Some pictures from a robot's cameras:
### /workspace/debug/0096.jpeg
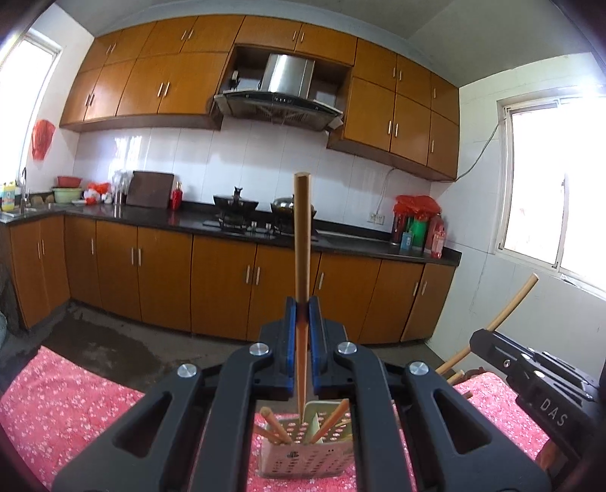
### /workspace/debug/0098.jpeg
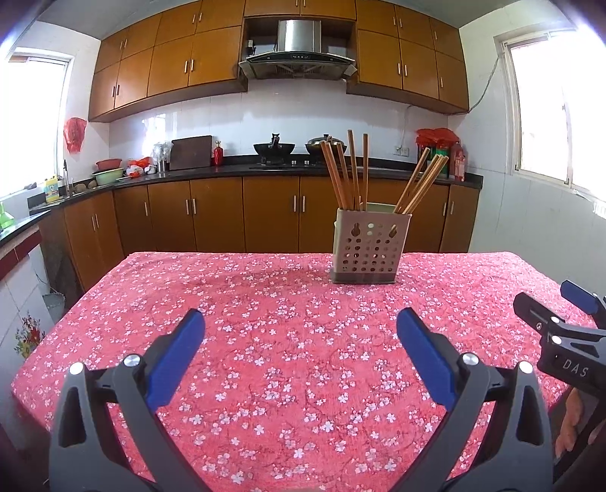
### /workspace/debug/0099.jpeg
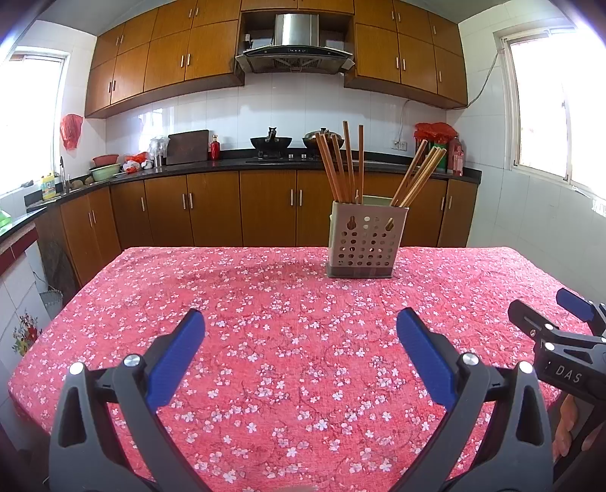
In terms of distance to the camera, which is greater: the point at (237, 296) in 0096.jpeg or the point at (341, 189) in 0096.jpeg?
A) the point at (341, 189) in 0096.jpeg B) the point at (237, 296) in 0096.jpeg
A
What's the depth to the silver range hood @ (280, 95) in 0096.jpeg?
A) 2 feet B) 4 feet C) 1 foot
B
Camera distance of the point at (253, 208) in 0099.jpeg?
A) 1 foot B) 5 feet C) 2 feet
B
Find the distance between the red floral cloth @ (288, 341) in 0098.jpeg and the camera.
1 foot
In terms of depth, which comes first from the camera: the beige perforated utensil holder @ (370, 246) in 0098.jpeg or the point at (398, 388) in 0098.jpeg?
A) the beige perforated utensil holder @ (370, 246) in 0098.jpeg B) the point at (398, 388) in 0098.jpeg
B
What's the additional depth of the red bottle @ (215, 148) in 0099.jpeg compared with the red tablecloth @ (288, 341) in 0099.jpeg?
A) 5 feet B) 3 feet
A
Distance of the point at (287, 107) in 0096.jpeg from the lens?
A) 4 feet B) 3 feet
A
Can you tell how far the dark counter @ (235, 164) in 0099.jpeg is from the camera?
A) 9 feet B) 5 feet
B
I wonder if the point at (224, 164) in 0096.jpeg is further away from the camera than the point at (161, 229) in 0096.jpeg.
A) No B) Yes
B
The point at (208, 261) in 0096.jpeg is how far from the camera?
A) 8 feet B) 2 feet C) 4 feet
C
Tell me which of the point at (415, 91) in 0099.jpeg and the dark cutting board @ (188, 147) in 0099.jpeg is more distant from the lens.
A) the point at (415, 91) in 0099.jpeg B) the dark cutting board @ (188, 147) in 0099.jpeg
B
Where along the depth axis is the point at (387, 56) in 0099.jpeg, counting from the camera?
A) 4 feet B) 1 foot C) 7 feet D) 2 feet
A
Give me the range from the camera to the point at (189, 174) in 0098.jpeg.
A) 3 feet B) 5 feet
B
